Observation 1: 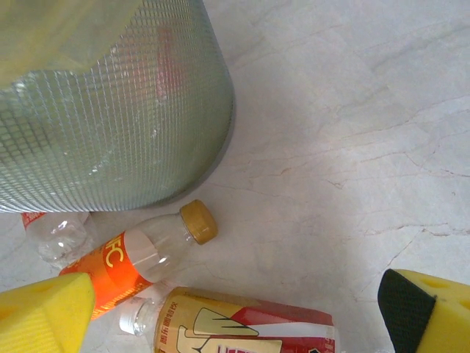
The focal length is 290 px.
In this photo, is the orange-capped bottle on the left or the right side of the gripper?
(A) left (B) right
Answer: A
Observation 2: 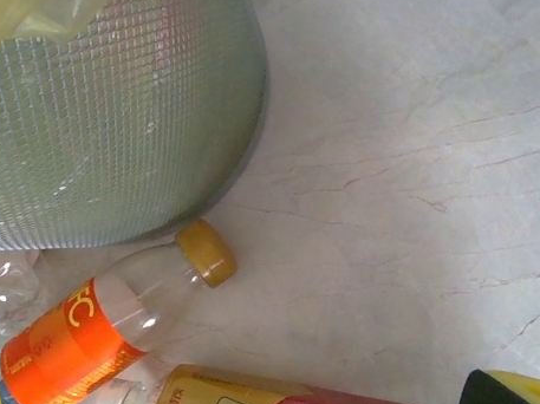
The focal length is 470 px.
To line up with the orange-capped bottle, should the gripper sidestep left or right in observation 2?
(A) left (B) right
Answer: A
